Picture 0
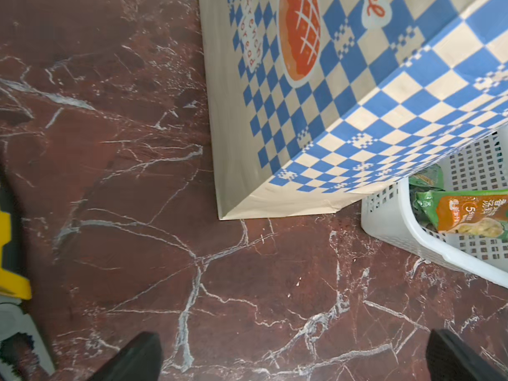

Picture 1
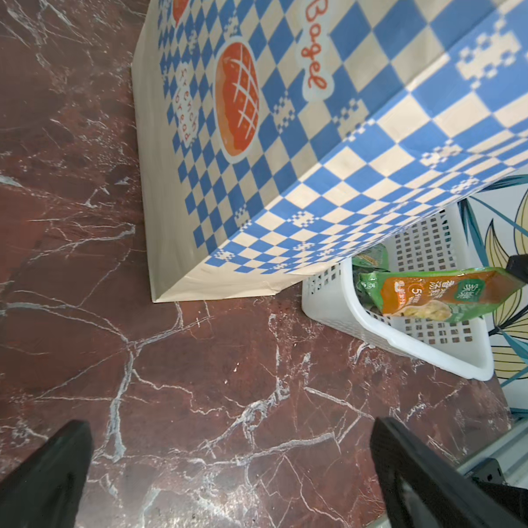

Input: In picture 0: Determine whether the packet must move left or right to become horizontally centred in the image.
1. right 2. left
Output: 2
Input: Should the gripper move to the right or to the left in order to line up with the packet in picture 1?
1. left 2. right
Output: 2
